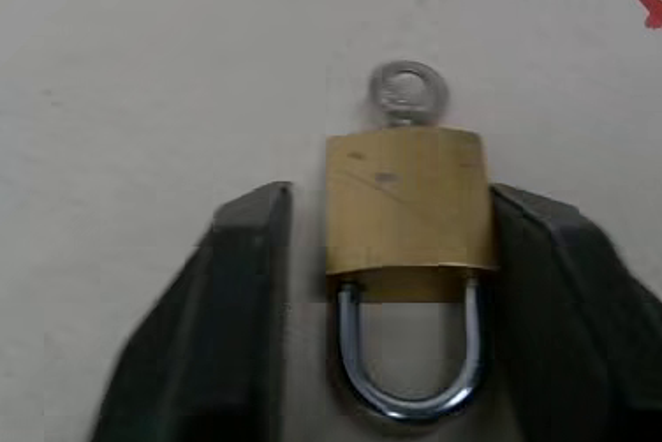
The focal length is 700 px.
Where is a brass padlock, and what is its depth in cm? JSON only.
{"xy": [409, 233], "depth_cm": 9.6}
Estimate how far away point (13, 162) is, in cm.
11.1
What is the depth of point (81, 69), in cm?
12.1
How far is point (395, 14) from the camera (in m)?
0.13
